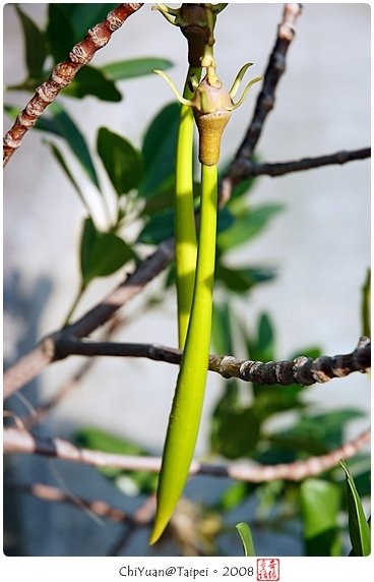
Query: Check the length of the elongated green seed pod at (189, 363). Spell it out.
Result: One hundred forty-five millimetres
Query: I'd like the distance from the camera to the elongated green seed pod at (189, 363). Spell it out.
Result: Four hundred ninety millimetres
